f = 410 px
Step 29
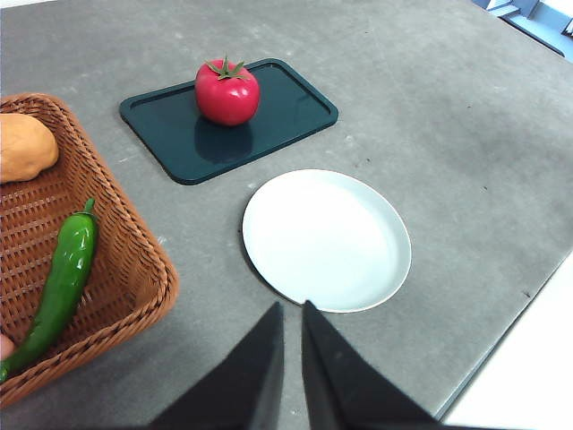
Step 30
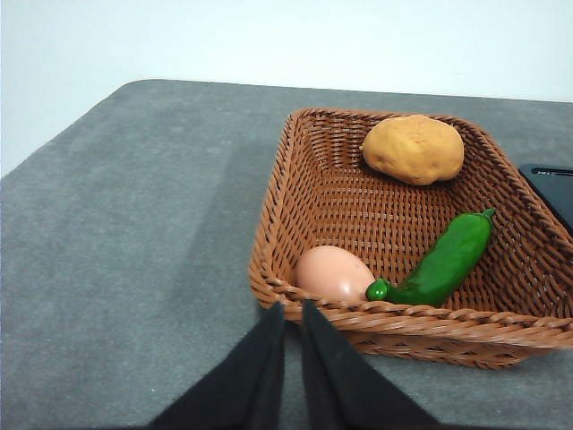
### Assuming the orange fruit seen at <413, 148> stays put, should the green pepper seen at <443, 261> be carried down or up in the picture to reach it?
Up.

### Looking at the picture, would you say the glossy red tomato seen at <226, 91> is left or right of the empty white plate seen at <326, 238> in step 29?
Left.

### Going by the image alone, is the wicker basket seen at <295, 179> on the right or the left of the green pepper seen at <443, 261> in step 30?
Left.

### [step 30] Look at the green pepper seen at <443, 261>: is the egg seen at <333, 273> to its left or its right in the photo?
Left.

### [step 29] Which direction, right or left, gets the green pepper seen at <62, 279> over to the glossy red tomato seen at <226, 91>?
Right.

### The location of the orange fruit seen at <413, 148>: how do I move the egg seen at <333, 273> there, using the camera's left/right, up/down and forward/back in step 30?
Right: 86 mm, up: 95 mm, forward: 130 mm.

